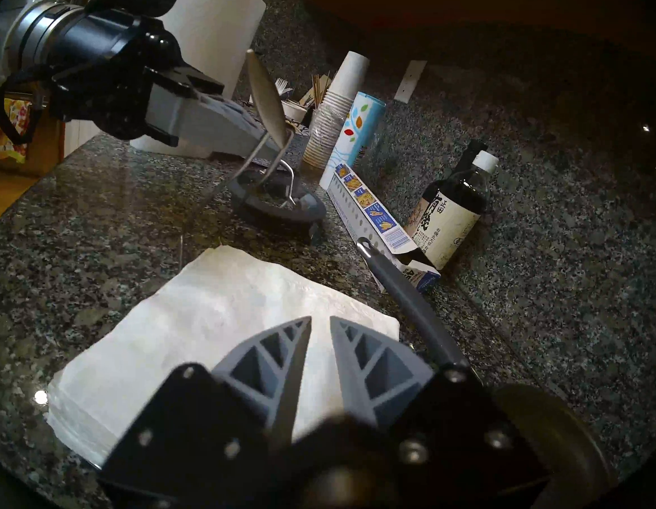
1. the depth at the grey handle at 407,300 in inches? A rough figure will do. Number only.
10
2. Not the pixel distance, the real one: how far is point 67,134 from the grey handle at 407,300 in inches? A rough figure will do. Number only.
73
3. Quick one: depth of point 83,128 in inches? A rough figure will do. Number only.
46
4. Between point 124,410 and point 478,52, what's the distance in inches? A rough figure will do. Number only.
28
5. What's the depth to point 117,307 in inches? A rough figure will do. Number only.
7
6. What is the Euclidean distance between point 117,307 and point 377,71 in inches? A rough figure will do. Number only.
36
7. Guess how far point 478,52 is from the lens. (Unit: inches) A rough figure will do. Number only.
18
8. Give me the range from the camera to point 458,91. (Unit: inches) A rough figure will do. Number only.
20
